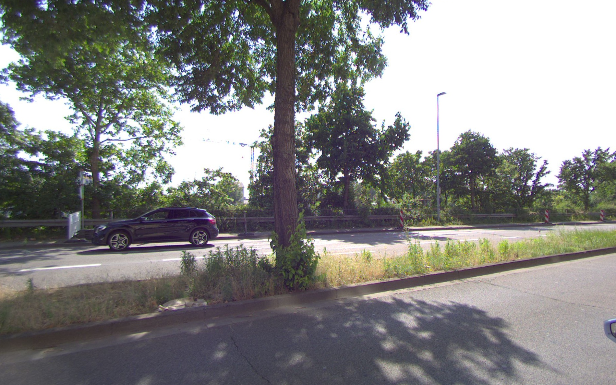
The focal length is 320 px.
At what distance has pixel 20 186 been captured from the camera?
580 inches

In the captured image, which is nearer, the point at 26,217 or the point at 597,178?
the point at 26,217

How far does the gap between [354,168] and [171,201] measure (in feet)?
43.6

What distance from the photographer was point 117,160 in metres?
18.3

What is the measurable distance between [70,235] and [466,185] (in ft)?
110

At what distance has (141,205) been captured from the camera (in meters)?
16.8

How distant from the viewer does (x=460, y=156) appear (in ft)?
99.0

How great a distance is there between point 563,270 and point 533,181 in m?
35.6

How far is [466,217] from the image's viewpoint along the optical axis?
1042 inches

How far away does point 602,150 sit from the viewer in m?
37.1

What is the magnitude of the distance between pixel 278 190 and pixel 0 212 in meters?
15.7

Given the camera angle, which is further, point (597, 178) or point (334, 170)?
point (597, 178)

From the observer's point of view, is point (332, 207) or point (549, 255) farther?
point (332, 207)

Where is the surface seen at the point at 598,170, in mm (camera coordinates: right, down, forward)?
(33888, -2505, 36999)

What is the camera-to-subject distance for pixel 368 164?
25858mm

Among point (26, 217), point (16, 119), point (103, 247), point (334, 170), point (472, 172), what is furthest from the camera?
point (472, 172)

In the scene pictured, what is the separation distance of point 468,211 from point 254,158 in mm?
18699

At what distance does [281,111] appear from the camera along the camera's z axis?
5947mm

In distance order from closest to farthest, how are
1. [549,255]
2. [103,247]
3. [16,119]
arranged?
[549,255]
[103,247]
[16,119]

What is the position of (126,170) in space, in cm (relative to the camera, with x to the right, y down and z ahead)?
(-1183, -135, 2086)

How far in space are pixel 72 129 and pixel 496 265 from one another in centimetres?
2264

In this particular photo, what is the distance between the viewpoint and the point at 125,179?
19047 millimetres

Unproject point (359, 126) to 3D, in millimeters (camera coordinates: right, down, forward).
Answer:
(3629, -4488, 22534)
